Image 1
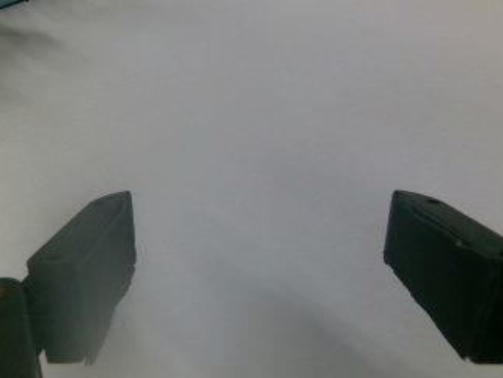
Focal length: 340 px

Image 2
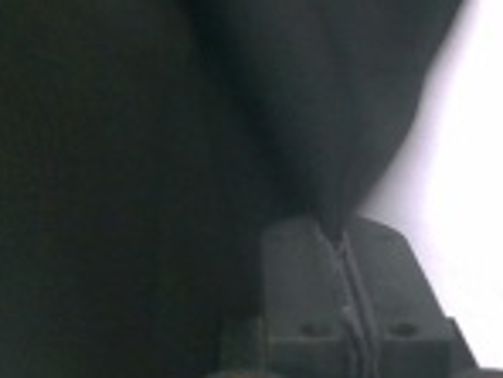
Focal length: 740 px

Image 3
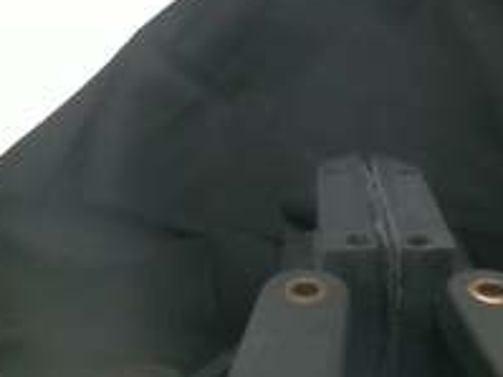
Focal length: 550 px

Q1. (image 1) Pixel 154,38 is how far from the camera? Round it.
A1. 29 centimeters

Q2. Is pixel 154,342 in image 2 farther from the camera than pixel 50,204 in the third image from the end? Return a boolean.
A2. false

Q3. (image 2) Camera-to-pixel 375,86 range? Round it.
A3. 12 centimeters

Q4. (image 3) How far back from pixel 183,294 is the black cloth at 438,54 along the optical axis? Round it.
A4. 3 centimeters

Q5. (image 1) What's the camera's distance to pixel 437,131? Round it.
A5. 21 centimeters

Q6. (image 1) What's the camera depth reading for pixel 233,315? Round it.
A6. 14 centimeters

